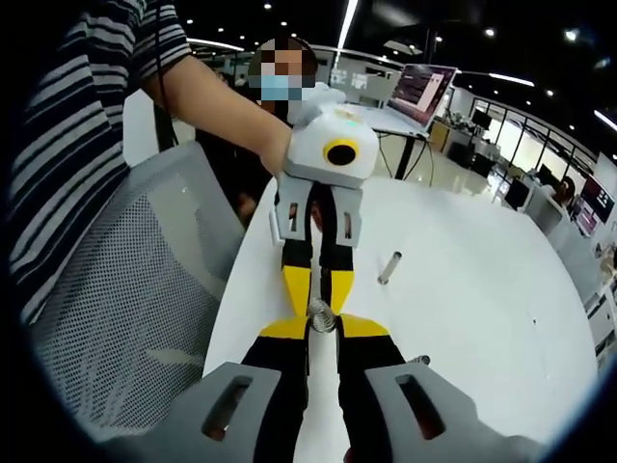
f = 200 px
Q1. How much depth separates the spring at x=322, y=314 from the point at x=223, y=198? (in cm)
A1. 16.8cm

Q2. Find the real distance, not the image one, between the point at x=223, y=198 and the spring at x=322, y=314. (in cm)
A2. 24.8cm

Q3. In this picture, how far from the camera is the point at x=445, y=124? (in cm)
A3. 368.0cm

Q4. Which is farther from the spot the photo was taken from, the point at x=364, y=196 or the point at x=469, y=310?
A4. The point at x=364, y=196

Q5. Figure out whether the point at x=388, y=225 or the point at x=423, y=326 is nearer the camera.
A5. The point at x=423, y=326

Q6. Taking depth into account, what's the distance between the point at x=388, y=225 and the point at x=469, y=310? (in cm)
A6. 22.7cm

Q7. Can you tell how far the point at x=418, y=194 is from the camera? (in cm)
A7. 52.1cm

